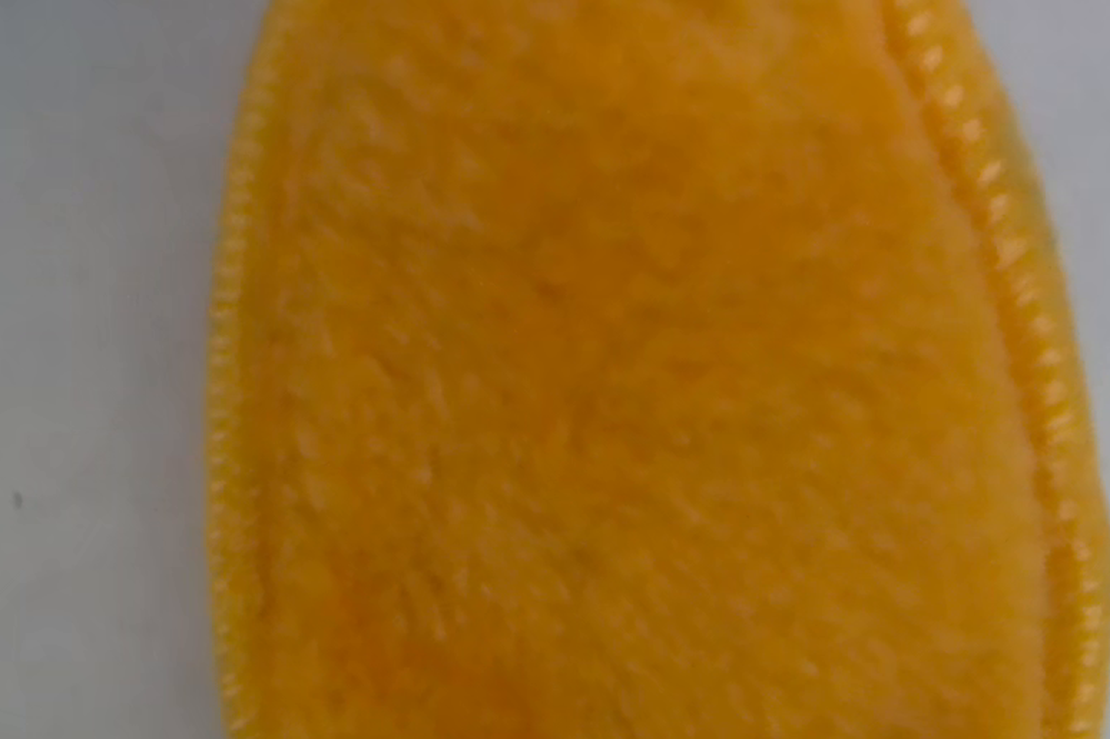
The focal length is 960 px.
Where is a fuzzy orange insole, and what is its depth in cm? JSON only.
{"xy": [665, 529], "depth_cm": 8.8}
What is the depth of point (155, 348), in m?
0.086
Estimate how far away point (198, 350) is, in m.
0.086
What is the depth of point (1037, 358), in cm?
9.0
